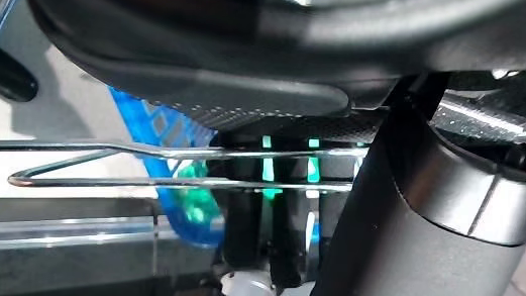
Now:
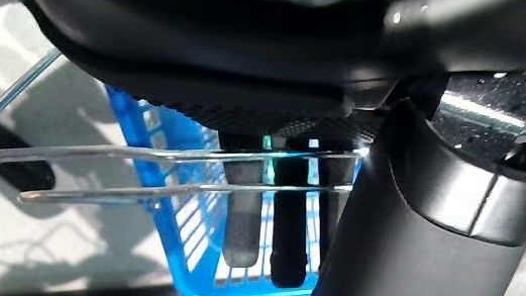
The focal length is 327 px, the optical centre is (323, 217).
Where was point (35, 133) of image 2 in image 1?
[15, 56]
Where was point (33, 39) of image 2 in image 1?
out of view
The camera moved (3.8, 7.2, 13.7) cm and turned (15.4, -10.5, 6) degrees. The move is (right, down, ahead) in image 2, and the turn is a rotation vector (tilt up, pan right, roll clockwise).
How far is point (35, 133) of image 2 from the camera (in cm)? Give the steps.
In image 1: (15, 56)
Lens distortion: small
Corrected for the turn = (15, 56) rotated by (-15.4, 10.5, -6) degrees = (121, 191)
Disparity in x = 121 - 35 = 86 px
Pixels from centre = 121 - 323 = -202 px
Depth = (focal length × move right - pixels from centre × move ahead) / disparity = (327 × 3.8 - (-202) × 13.7) / 86 = (1242.6 - (-2767.4)) / 86 = 4010 / 86 = 46.6 cm
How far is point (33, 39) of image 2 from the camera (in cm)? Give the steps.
In image 1: out of view, so can't triangulate
Depth by eye ≈ 42.7 cm
